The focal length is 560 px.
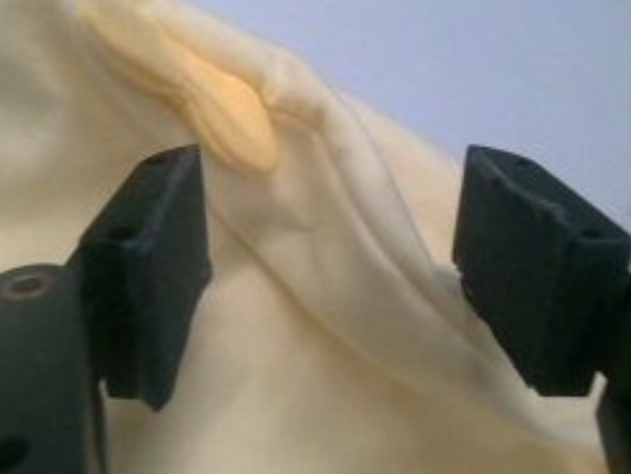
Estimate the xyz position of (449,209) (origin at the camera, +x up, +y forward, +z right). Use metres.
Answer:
(0.009, 0.184, 0.043)

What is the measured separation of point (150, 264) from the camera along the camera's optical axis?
0.085m

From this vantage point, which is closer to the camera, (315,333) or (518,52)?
(315,333)

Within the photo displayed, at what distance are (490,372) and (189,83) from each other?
0.112 meters

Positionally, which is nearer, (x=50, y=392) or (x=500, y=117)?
(x=50, y=392)

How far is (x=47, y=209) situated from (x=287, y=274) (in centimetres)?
6.8

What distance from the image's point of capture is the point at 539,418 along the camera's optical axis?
0.491 ft

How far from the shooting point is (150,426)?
132 millimetres

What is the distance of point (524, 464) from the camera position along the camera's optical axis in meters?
0.154

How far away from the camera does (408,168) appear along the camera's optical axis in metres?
0.188

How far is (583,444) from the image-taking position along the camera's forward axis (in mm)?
155

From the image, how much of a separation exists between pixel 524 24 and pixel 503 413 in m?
0.177

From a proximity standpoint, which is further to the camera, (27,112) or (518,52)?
(518,52)

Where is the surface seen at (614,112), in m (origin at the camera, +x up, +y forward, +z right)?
(0.052, 0.239, 0.125)

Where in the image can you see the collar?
(191,112)

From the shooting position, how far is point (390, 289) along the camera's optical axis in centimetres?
15.1

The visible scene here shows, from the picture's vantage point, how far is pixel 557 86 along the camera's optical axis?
23.5cm

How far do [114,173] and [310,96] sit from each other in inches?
2.38
